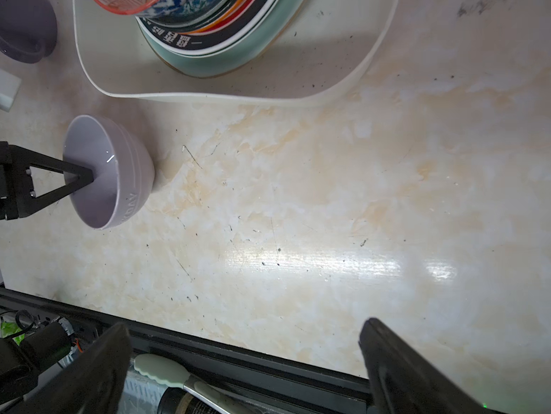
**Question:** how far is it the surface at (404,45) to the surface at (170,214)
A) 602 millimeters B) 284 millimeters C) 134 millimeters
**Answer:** B

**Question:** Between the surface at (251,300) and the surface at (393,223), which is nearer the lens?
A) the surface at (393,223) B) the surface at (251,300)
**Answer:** A

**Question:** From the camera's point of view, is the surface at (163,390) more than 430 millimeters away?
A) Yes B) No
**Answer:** B

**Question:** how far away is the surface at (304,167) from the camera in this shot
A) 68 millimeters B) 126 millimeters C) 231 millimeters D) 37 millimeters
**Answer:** C

